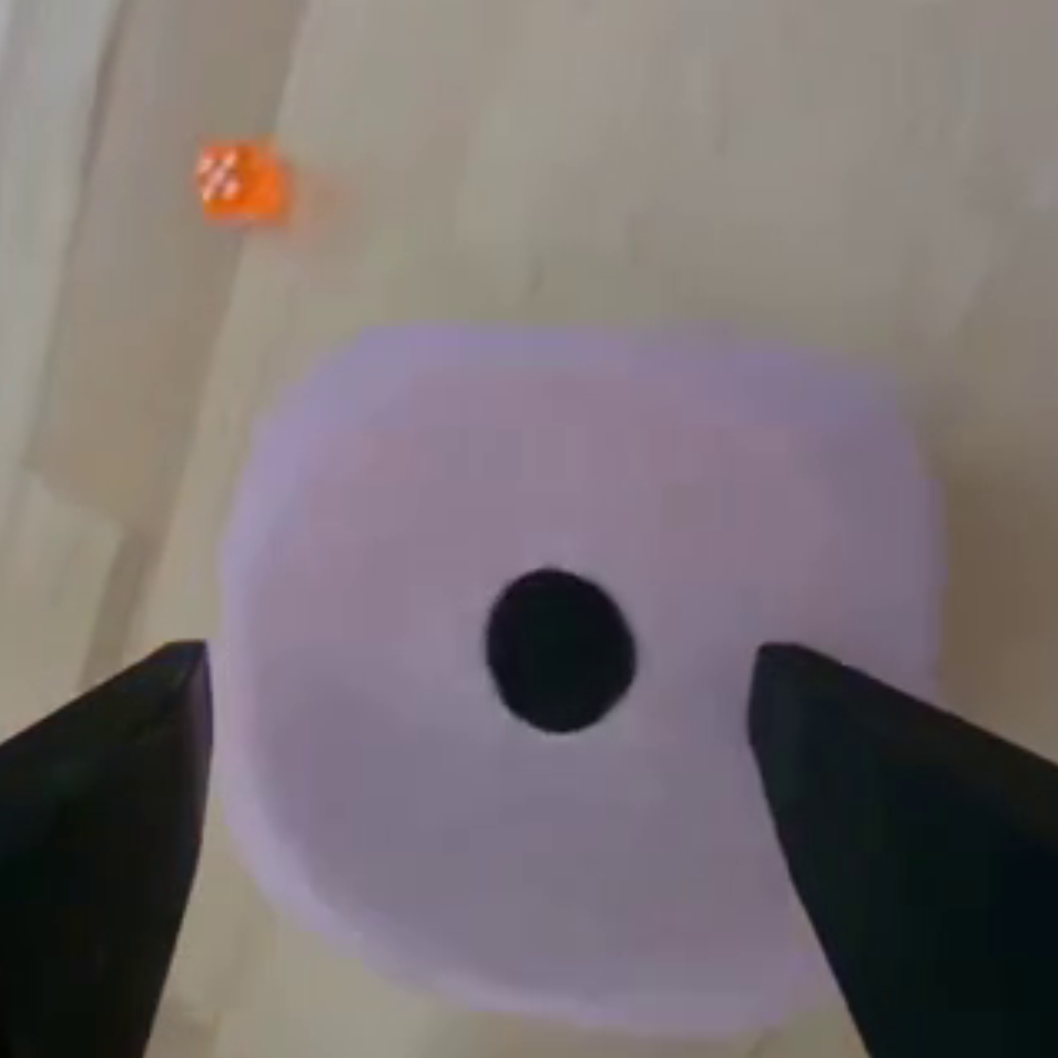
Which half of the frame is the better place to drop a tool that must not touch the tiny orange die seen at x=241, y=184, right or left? right
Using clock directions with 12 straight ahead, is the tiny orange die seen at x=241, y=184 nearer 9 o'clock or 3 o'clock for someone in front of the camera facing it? 3 o'clock
